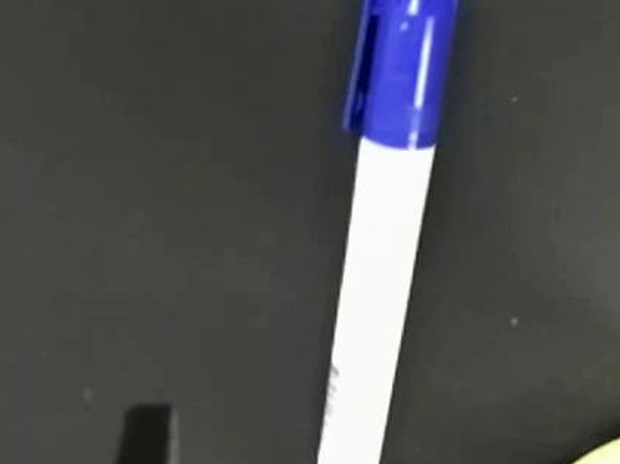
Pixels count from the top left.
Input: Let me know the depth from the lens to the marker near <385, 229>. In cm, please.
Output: It's 24.2 cm away.
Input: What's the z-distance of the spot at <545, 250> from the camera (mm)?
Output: Approximately 255 mm.
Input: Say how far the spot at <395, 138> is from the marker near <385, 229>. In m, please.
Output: approx 0.022 m
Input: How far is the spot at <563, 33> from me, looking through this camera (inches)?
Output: Close to 9.2 in.
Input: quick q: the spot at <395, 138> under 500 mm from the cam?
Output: Yes.
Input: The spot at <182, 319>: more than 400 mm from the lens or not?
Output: No.
